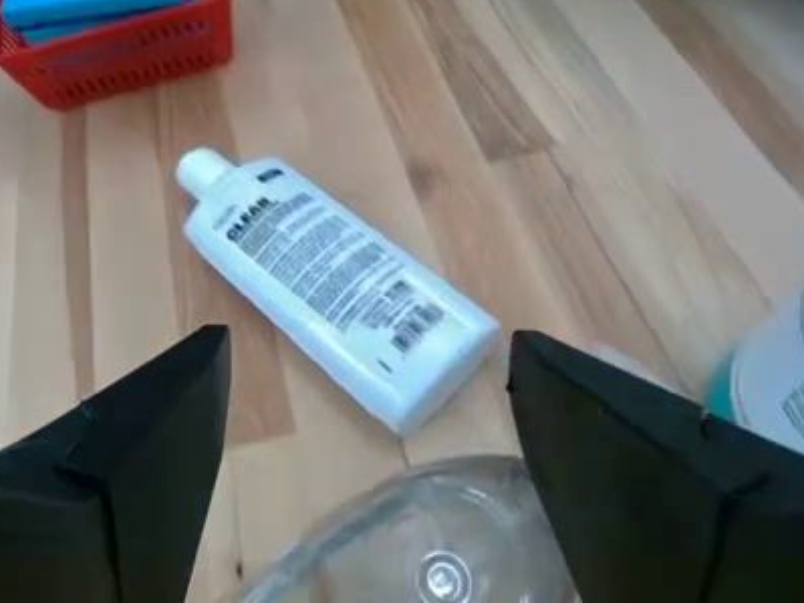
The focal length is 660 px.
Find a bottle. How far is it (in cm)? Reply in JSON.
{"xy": [395, 333], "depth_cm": 26.8}
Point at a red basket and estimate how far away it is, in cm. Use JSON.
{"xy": [172, 41], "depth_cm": 39.7}
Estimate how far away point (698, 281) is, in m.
0.301
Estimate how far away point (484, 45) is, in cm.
40.6
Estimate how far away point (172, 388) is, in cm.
8.1
